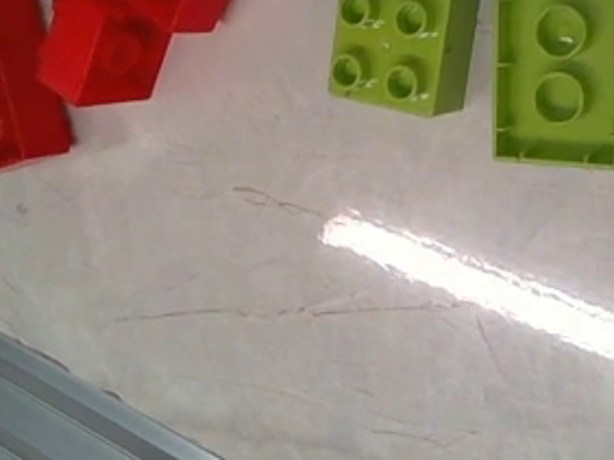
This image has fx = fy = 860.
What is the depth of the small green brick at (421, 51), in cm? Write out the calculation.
True size ≈ 3.6 cm
Endpoints: (334, 39), (470, 58)
Apparent size = √((470 - 334)² + (58 - 39)²) = 137 px
Depth = focal length × true size / apparent size = 860 × 3.6 / 137 = 22.6 cm
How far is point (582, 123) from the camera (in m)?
0.207
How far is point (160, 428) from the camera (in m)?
0.298
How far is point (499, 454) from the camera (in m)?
0.238
